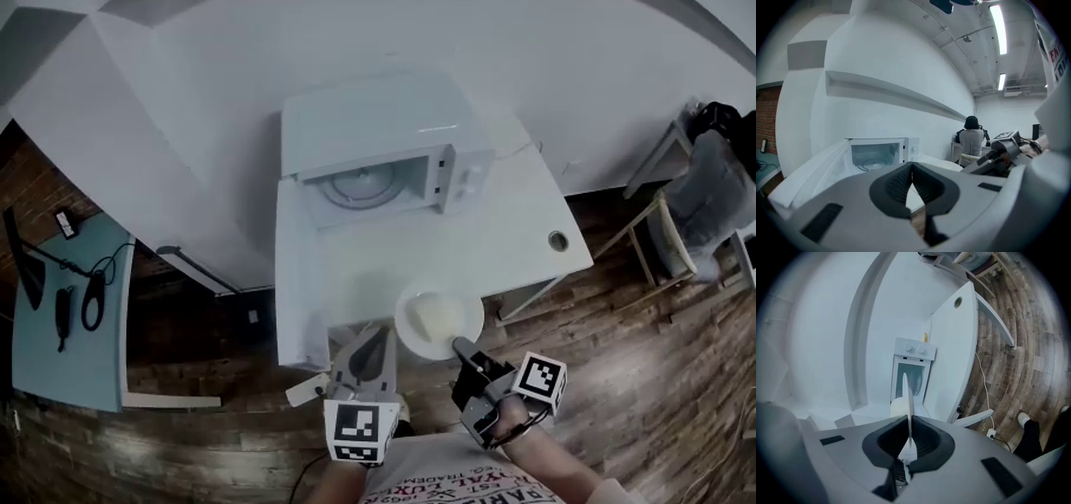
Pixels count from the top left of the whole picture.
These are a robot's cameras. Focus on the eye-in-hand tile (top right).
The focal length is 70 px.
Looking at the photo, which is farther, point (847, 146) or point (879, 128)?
point (879, 128)

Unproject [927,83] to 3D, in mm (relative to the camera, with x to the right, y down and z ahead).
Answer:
(183, -574, 917)

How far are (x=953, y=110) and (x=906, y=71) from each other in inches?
52.49

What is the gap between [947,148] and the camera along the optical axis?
1582 mm

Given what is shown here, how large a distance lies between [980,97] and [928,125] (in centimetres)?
509.9

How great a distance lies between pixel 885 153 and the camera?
0.649 metres

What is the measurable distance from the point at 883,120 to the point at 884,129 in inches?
3.57

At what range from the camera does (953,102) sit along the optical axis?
1471mm

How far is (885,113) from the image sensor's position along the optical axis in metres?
0.732

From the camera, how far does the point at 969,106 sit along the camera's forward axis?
2.563 m

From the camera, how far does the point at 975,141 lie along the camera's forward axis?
91.8 centimetres

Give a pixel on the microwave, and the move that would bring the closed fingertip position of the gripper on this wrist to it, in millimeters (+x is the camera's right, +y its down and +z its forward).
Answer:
(879,155), offset (-320, 209, 498)

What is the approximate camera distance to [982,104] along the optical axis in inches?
141.64

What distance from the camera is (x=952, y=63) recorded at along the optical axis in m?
1.733

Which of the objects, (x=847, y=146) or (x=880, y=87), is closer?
(x=847, y=146)

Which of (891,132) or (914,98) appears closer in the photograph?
(891,132)

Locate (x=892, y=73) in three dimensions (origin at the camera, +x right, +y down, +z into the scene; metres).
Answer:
(-0.200, -0.511, 0.609)

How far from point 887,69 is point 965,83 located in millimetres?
3475

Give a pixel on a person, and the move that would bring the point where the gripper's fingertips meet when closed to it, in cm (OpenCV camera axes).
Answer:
(971, 140), offset (86.0, 16.3, 84.1)
